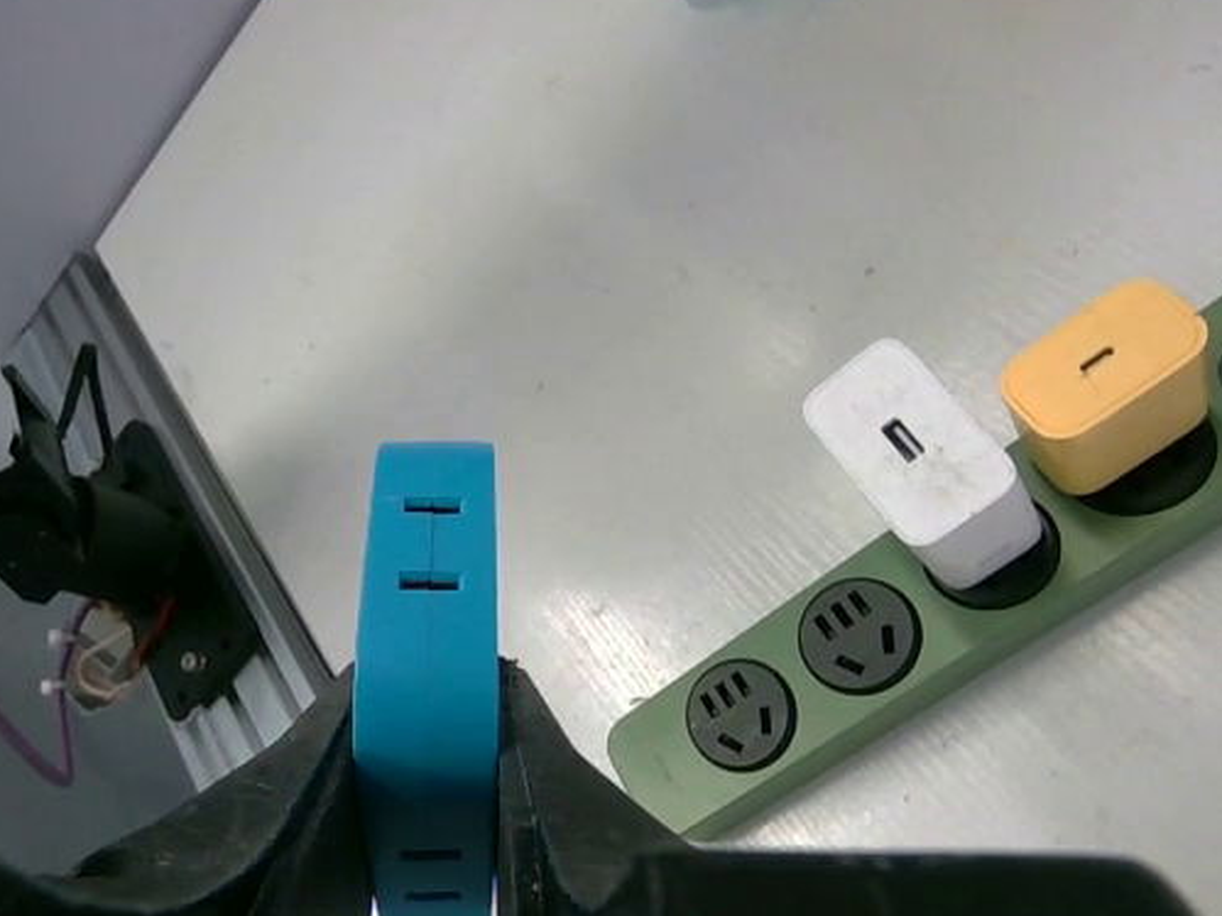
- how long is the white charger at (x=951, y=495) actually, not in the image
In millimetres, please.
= 71
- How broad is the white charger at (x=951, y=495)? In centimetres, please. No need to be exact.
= 3
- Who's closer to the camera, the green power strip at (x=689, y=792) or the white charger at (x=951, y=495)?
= white charger
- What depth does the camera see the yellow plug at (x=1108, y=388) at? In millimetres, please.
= 231
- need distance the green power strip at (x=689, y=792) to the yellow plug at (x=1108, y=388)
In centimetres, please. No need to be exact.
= 17
